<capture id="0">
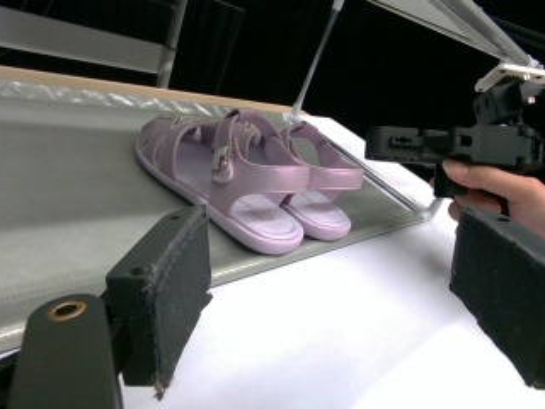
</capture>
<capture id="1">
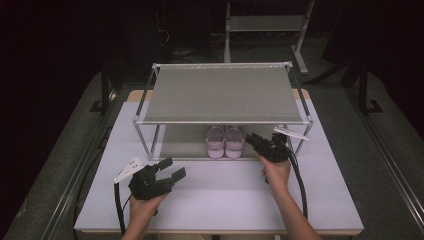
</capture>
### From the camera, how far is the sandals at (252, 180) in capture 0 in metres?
around 0.238 metres

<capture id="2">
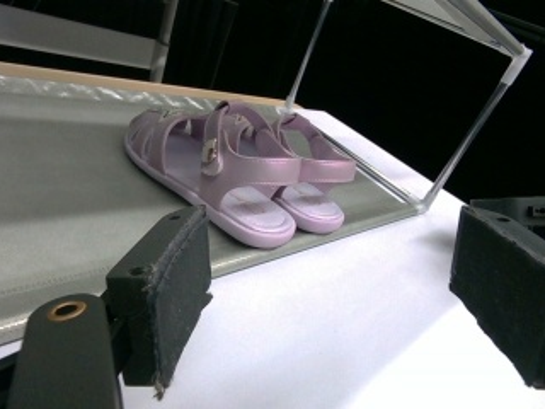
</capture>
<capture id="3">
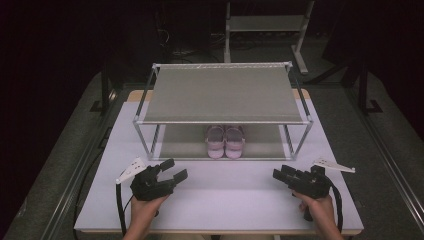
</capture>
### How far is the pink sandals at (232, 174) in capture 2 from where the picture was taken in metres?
around 0.237 metres

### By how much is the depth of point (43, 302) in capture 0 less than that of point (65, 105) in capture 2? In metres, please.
0.161 metres

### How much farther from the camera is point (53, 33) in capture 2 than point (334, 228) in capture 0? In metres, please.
1.342 metres

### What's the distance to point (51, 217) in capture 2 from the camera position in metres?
around 0.222 metres

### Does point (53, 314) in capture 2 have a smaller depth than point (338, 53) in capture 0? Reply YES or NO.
YES

